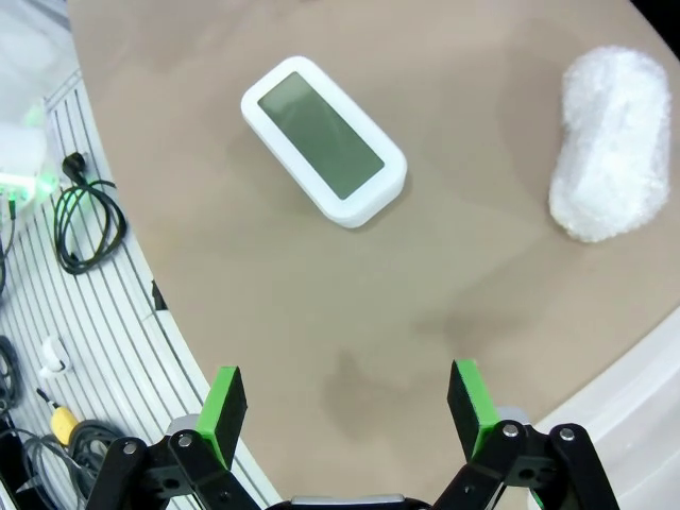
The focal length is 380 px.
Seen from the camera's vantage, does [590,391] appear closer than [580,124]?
No

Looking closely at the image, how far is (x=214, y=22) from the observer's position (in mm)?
348

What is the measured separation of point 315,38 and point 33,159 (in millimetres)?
532

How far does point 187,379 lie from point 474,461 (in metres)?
0.47

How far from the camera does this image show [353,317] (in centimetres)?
30.7

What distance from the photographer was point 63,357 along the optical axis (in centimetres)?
49.3

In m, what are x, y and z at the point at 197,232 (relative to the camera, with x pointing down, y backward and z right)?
(-0.028, -0.335, -0.130)

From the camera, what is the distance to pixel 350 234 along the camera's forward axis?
31.1 cm

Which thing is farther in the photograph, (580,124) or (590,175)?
(580,124)

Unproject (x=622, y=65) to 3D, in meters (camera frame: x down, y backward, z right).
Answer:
(-0.146, -0.204, 0.207)

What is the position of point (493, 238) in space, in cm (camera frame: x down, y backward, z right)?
(-1.9, -29.1, 12.1)

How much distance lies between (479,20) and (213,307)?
1.194 feet

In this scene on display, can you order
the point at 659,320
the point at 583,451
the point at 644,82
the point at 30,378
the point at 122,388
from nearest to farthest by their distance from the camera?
the point at 583,451 → the point at 644,82 → the point at 659,320 → the point at 122,388 → the point at 30,378

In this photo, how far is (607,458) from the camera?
257 mm

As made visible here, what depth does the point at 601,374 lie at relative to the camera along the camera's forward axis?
0.27 meters

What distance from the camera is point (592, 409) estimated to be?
0.27 m

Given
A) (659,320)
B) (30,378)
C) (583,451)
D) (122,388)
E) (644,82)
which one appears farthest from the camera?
(30,378)

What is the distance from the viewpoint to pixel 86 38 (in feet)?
1.26

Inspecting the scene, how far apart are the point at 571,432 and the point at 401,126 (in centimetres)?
27.4

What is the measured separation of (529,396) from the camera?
278 millimetres

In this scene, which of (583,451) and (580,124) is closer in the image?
(583,451)

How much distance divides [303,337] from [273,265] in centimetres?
6.5

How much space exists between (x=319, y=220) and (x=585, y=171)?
0.678 feet
